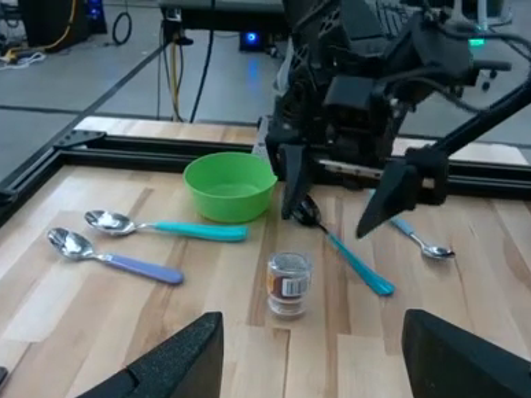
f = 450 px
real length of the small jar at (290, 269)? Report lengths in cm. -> About 6.3 cm.
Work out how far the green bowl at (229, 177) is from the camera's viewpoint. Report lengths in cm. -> It's roughly 60.3 cm from the lens.
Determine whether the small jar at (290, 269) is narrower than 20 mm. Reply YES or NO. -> NO
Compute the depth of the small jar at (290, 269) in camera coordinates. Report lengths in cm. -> Looks like 40.3 cm.
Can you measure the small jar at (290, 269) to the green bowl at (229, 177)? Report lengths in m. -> I'd say 0.243 m.
